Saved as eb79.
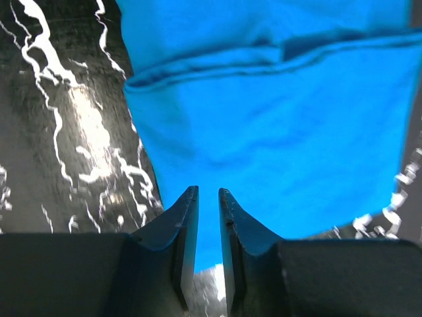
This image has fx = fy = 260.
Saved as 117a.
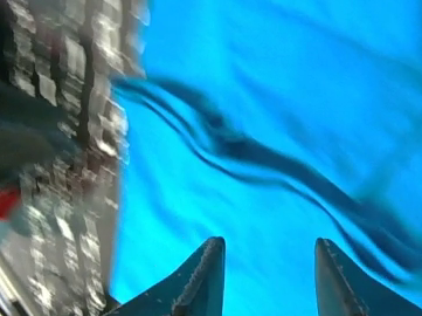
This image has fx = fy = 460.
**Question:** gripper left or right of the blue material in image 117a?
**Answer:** Left.

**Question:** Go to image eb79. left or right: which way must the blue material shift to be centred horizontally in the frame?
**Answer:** Left.

